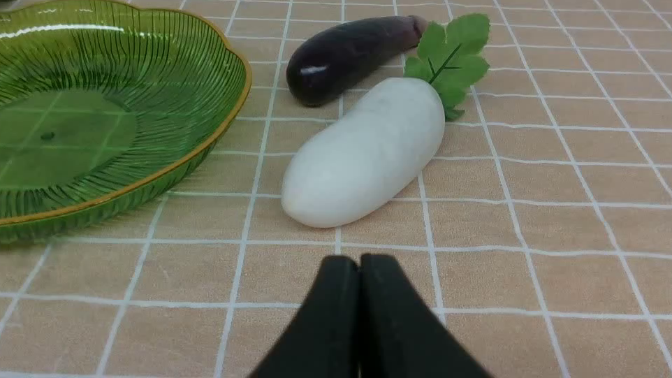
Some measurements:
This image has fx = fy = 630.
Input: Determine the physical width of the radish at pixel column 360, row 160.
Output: 5.2 centimeters
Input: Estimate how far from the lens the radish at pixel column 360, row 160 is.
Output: 31.5 centimeters
